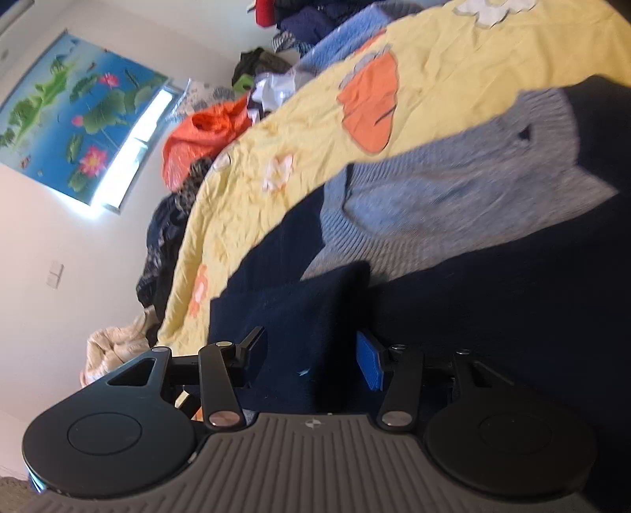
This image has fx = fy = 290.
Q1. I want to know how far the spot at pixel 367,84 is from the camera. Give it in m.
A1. The spot at pixel 367,84 sits about 0.276 meters away.

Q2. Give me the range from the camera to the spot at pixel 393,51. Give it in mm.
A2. About 258 millimeters.

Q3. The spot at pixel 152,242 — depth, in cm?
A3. That's 88.4 centimeters.

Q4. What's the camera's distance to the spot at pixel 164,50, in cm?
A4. Close to 179.4 centimeters.

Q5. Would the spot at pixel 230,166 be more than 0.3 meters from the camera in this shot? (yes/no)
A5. Yes.

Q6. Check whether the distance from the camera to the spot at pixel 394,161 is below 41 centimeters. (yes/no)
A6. Yes.

